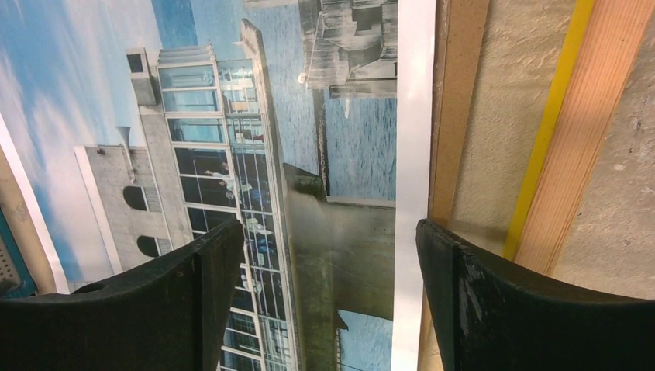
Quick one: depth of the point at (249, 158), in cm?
Somewhere near 17.4cm.
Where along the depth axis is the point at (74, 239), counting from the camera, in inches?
About 10.2in.
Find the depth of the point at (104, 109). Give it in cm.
20.0cm from the camera.
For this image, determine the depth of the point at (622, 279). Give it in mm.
It's about 133mm away.
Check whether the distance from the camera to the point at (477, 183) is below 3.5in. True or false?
False
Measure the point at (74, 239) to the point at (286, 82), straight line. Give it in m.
Around 0.224m, point to point.
